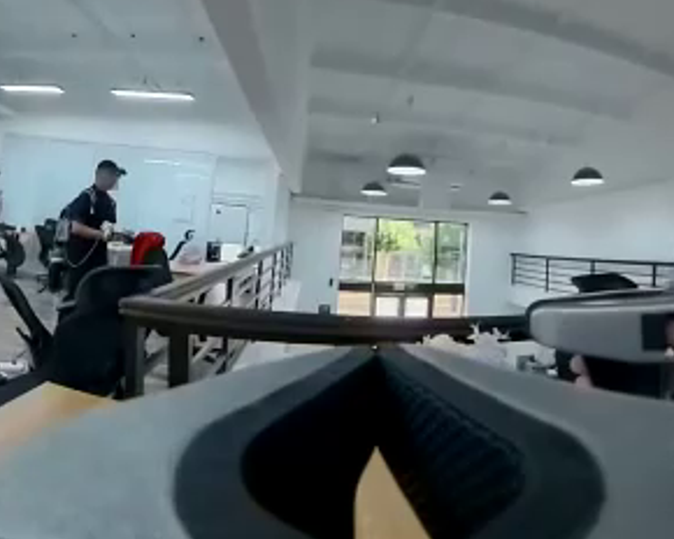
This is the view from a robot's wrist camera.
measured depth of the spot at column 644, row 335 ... 0.14 meters
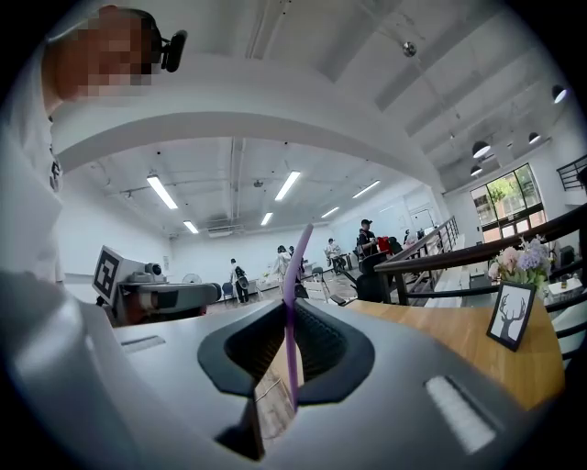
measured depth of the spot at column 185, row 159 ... 2.14 meters
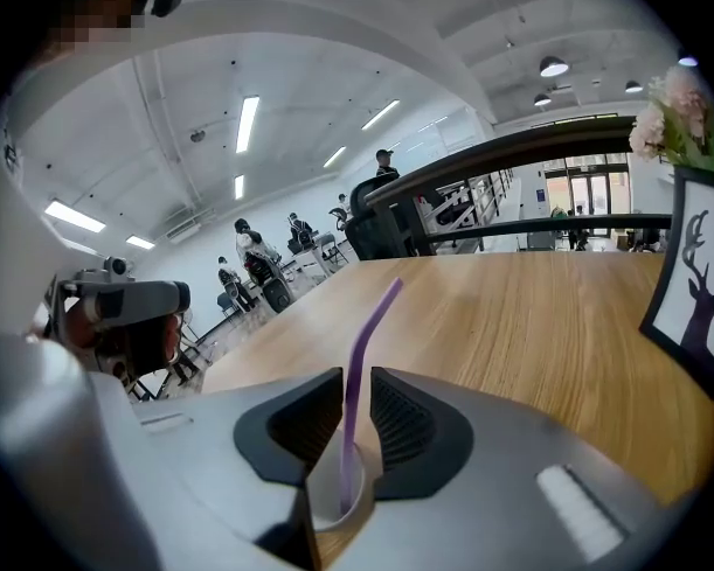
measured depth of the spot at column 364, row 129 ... 3.66 meters
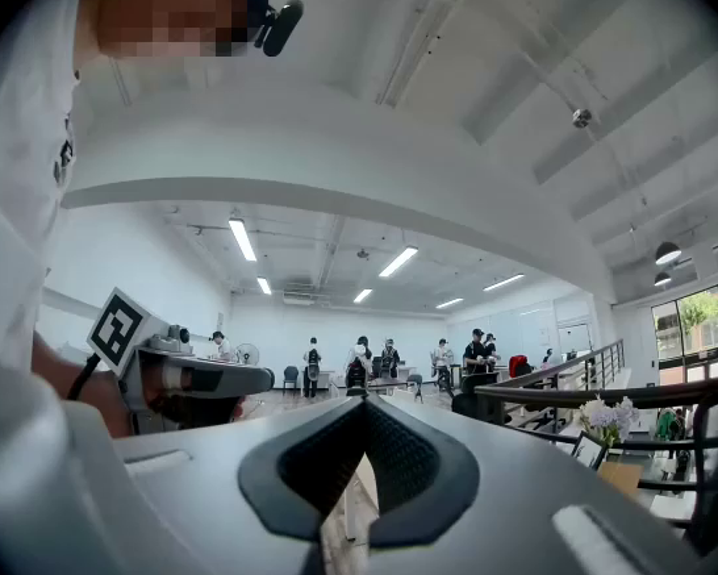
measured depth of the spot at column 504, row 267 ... 4.96 meters
